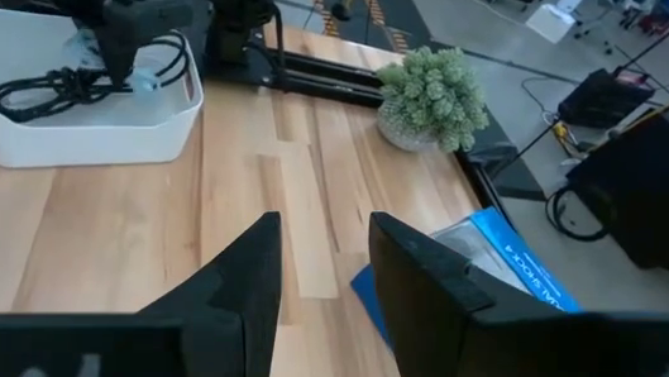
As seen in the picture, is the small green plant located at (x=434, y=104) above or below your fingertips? Above
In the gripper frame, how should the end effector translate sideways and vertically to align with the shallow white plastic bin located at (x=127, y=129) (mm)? 164 millimetres to the left, then 53 millimetres down
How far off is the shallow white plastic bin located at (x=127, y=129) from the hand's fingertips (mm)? Approximately 315 millimetres
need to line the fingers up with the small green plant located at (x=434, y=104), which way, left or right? Right
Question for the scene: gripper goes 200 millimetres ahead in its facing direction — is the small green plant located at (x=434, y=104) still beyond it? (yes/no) Yes
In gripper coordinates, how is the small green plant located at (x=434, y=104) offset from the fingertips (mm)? 164 millimetres to the right, then 61 millimetres down, then 401 millimetres forward
